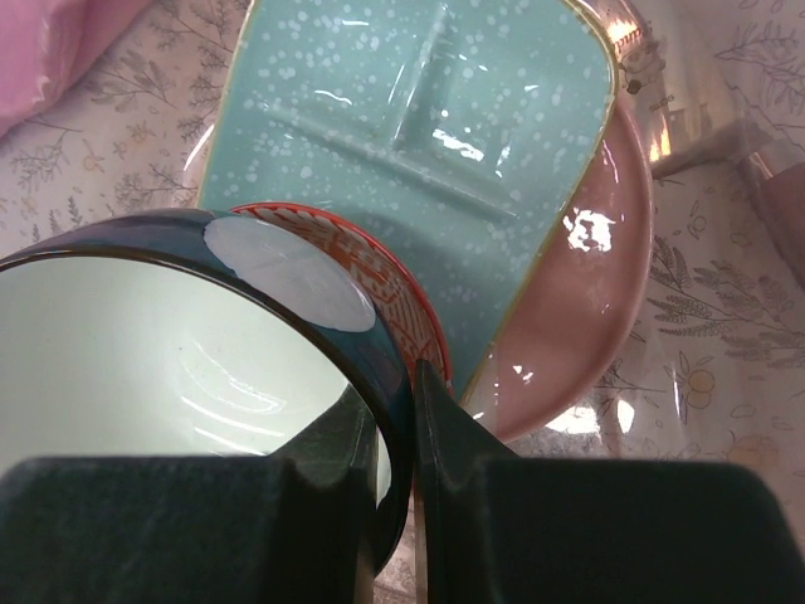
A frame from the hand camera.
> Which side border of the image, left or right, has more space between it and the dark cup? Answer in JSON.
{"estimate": "right"}
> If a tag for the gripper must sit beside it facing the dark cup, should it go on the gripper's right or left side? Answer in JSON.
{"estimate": "left"}
